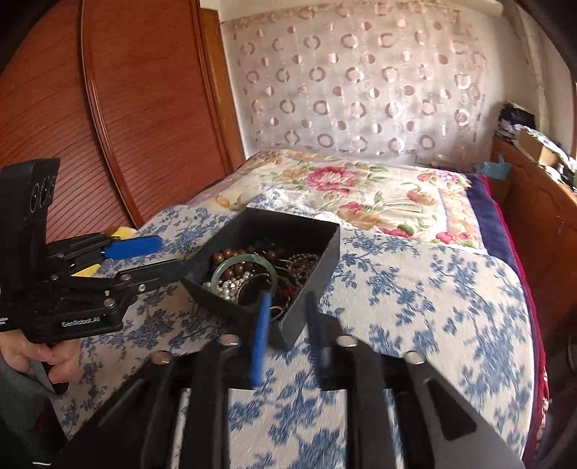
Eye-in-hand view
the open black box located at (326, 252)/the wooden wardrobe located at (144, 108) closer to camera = open black box
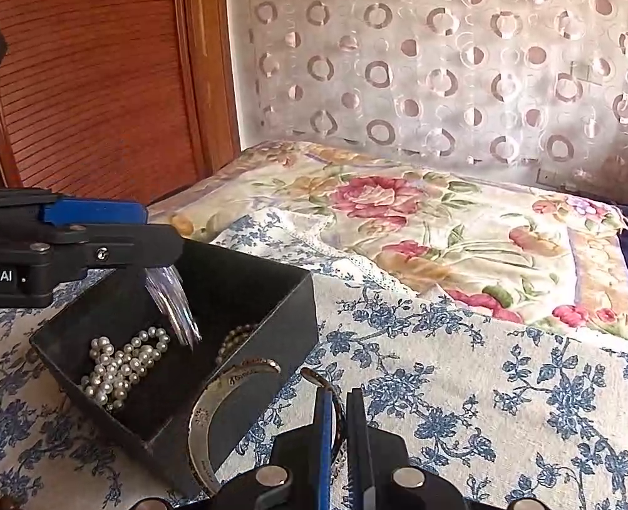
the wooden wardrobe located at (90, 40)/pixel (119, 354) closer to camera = pixel (119, 354)
